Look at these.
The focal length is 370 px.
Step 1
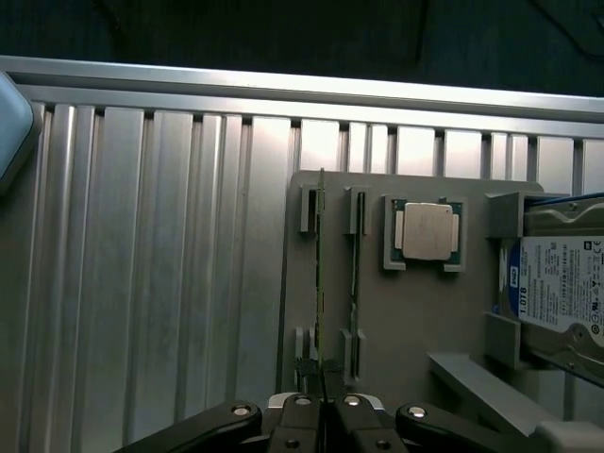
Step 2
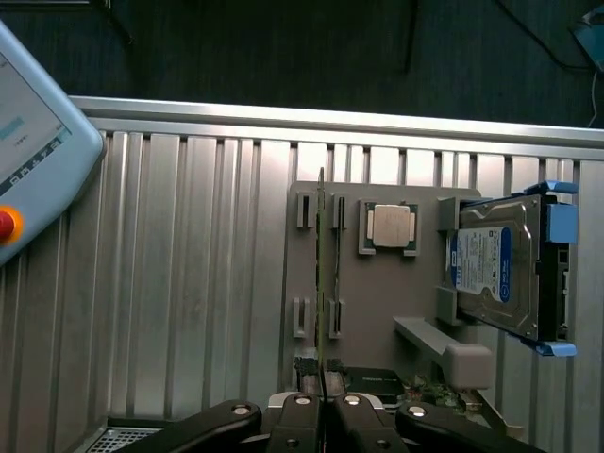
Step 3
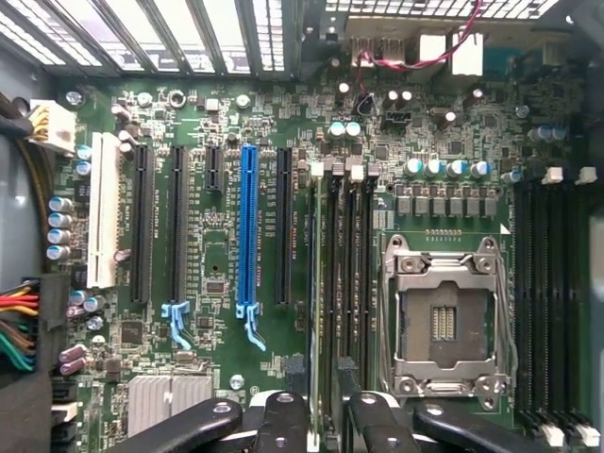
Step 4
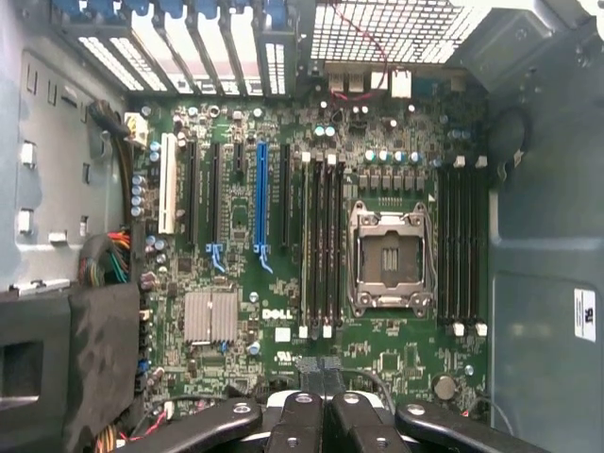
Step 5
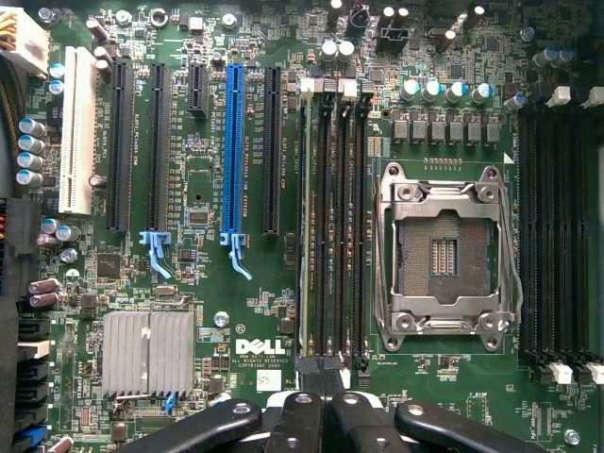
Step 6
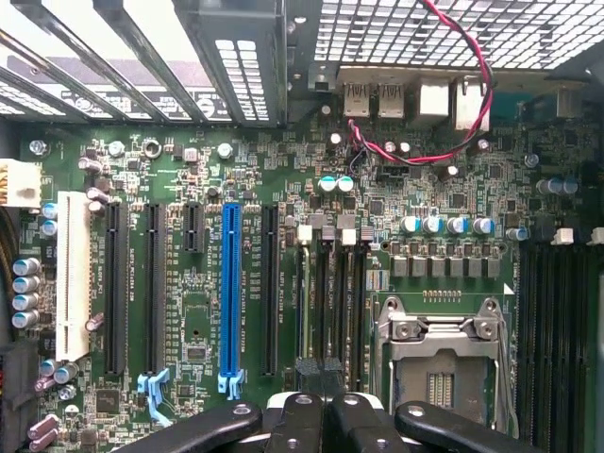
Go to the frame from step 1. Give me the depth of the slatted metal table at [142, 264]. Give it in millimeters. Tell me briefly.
295 mm from the camera.
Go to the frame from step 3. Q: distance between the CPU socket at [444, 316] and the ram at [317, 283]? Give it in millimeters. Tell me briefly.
About 80 mm, straight-line.
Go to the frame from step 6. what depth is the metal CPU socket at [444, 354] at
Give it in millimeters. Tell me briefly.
Depth: 207 mm.
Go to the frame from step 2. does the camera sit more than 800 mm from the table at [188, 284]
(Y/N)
N.
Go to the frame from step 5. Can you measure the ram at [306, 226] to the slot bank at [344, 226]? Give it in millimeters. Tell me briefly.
They're about 22 mm apart.
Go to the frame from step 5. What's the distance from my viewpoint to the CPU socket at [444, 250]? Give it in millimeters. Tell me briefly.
Roughly 208 mm.
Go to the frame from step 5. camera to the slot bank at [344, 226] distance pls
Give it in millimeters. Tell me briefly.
206 mm, roughly.
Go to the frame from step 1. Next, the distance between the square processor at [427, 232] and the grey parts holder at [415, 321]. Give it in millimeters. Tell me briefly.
71 mm
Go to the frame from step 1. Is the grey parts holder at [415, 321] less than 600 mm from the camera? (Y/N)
Y.
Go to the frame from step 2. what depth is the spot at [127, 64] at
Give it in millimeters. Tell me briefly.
1243 mm.
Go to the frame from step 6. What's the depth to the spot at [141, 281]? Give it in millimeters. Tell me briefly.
I'd estimate 204 mm.
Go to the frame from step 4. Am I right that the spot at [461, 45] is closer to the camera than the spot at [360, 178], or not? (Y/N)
Y.
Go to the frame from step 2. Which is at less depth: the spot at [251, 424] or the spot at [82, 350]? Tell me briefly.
Pretty sure it's the spot at [251, 424].
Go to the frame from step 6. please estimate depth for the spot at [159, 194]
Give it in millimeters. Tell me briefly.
205 mm from the camera.
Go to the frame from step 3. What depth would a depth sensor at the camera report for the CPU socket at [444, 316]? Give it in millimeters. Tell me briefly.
Around 223 mm.
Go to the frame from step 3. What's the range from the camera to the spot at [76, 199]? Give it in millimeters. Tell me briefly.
Around 219 mm.
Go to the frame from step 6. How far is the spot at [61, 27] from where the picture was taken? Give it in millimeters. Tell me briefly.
106 mm, roughly.
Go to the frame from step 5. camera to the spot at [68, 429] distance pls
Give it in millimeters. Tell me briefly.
The depth is 199 mm.
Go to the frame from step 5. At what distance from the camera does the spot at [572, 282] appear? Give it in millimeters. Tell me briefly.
Close to 211 mm.
